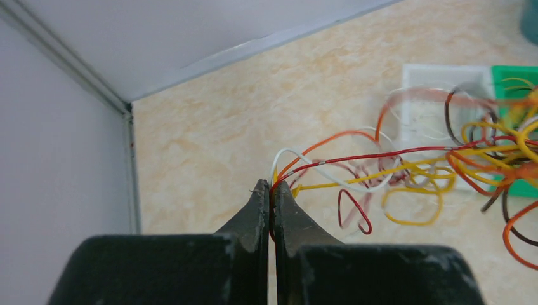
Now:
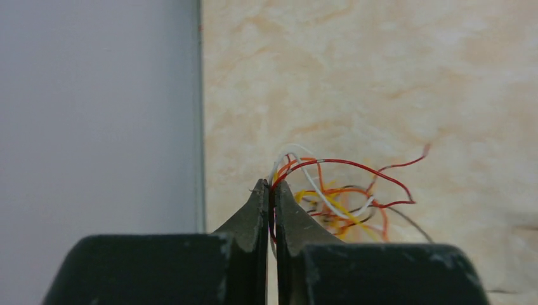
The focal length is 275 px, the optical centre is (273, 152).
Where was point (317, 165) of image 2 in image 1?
hidden
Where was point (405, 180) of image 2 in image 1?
hidden
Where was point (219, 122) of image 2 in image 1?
[154, 219]
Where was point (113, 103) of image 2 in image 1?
[66, 215]
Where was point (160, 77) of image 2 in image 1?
[101, 189]
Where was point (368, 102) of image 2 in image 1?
hidden
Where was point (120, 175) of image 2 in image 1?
hidden
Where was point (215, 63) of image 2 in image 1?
[148, 174]
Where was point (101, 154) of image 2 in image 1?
[56, 259]
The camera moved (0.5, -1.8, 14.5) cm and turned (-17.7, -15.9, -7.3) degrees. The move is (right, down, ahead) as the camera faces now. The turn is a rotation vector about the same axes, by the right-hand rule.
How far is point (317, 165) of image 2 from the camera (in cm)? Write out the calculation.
Same point in image 1: hidden, so can't triangulate
Depth ≈ 30.3 cm
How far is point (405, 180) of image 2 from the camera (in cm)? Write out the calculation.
Same point in image 1: hidden, so can't triangulate
Depth ≈ 26.7 cm
